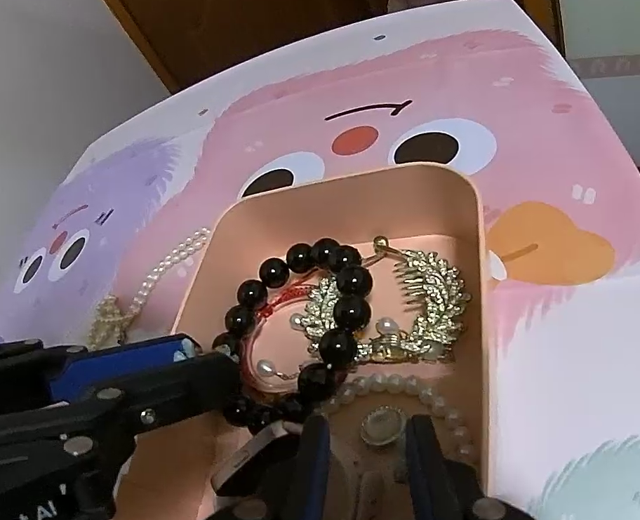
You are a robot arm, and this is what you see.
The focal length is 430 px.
Which is closer to where the photo was taken from, the round pearl-faced brooch located at (382, 429) or pixel (189, 306)?
the round pearl-faced brooch located at (382, 429)
Find the real distance, not the image one, between the round pearl-faced brooch located at (382, 429) and pixel (184, 458). In centimetres, please.
8.7 centimetres
is pixel (184, 458) closer than 40 centimetres to the camera
Return a boolean.
true
Range to pixel (63, 450), in centimetres?
7.4 centimetres
Please report the distance between the lens and pixel (556, 272). In centimetres, please.
17.0 centimetres
depth of pixel (118, 82)
In centimetres, please.
134.9 centimetres
Which is nearer to the camera, would you say: pixel (573, 431) or pixel (446, 260)?
pixel (573, 431)
